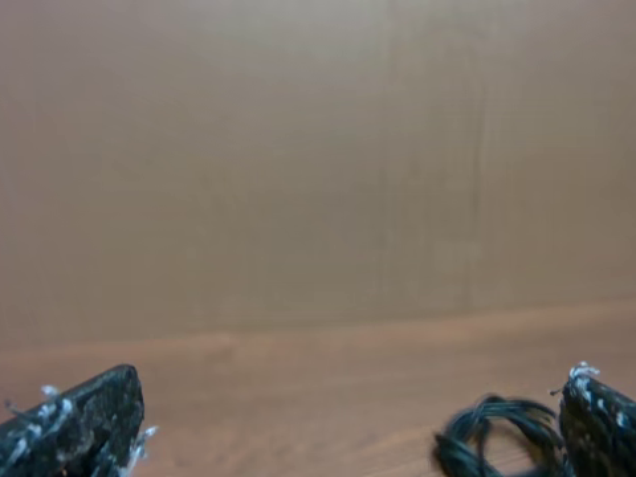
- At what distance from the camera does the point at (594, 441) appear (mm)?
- Its depth is about 78 mm.
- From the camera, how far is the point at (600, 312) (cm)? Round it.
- I'd say 65 cm.
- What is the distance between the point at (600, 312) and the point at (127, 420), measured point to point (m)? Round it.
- I'd say 0.75 m.
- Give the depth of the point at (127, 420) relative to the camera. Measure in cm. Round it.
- Somewhere near 9 cm.
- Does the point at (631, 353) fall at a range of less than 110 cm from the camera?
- Yes.
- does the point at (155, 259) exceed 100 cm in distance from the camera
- No.
